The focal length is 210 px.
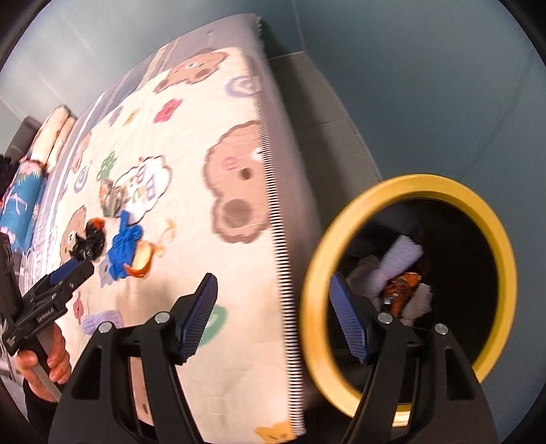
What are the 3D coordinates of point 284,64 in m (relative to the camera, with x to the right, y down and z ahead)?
(0.071, -1.139, 1.206)

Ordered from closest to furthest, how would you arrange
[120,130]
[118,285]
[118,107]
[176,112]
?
[118,285], [176,112], [120,130], [118,107]

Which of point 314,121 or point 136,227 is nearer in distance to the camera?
point 136,227

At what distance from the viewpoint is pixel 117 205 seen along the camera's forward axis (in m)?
0.324

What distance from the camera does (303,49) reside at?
1202mm

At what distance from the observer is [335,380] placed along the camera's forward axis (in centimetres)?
14.4

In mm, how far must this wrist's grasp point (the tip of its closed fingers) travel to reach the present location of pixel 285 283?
92

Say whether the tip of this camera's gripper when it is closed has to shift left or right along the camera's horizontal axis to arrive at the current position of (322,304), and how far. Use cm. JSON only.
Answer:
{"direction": "right", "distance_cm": 4.1}

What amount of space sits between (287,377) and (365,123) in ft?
2.869

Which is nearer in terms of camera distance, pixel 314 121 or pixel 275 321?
pixel 275 321

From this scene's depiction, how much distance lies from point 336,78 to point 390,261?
964mm

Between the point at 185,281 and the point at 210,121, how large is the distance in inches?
10.58

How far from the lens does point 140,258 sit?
275 millimetres

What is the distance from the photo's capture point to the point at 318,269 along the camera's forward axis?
181 mm

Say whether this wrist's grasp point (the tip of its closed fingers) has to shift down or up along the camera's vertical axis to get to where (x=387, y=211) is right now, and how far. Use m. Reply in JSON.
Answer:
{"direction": "up", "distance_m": 0.047}

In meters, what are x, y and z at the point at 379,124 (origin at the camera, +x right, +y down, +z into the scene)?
(0.371, -0.342, 0.619)

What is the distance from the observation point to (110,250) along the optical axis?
0.294 m

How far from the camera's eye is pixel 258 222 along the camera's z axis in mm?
245

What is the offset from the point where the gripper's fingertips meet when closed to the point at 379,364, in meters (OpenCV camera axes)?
(0.034, 0.011, -0.078)

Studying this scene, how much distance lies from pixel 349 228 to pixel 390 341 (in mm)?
137

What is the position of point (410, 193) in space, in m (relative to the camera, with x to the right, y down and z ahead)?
(0.146, -0.030, 0.189)

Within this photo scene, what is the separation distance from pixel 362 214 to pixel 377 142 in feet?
2.143

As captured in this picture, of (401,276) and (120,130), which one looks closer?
(401,276)

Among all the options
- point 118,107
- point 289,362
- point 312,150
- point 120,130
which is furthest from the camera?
point 312,150

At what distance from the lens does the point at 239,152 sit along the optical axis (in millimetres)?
289

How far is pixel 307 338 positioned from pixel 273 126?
1.087 ft

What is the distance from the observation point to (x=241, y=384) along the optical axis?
0.174 m
